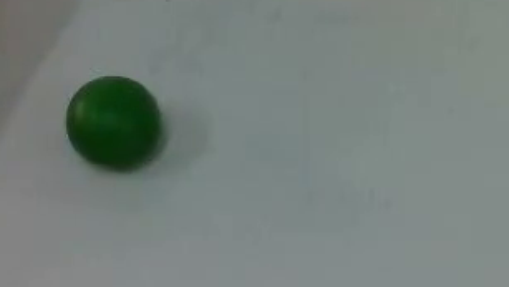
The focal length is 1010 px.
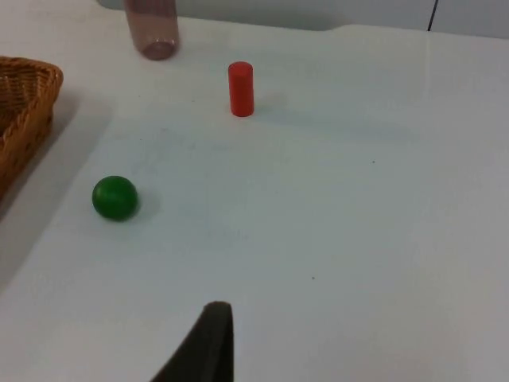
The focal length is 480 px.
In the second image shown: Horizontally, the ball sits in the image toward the left.
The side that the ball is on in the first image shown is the left.
